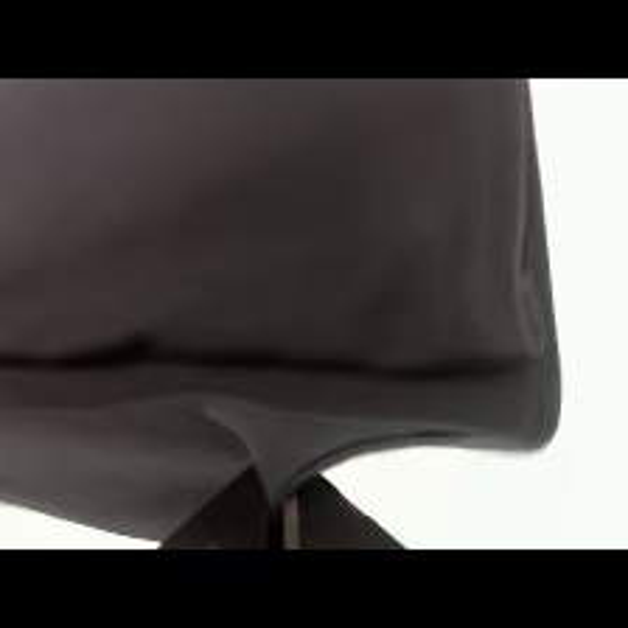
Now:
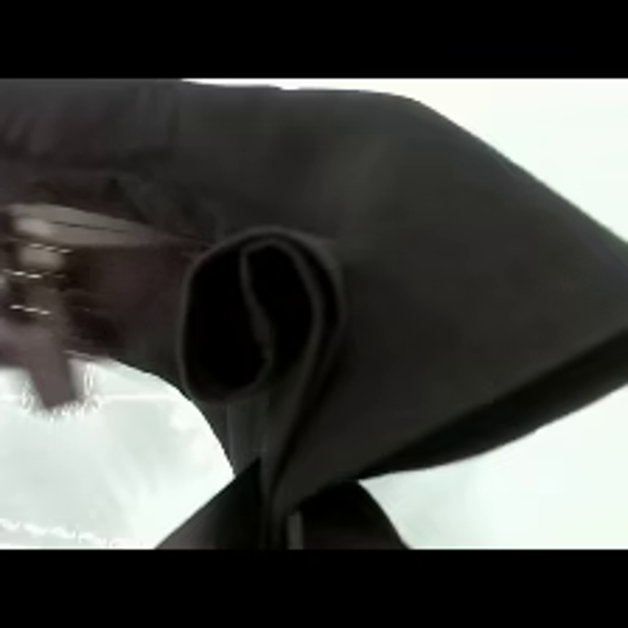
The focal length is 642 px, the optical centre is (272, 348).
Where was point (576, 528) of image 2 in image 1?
out of view
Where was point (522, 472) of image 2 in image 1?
out of view
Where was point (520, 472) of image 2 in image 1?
out of view
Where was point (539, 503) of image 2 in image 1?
out of view
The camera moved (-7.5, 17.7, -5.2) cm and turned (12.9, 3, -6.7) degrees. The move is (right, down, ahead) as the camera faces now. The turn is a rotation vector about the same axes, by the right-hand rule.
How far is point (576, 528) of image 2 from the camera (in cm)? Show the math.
Match in image 1: out of view, so can't triangulate
Depth ≈ 32.2 cm
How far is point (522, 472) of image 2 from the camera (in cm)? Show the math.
Match in image 1: out of view, so can't triangulate
Depth ≈ 33.4 cm
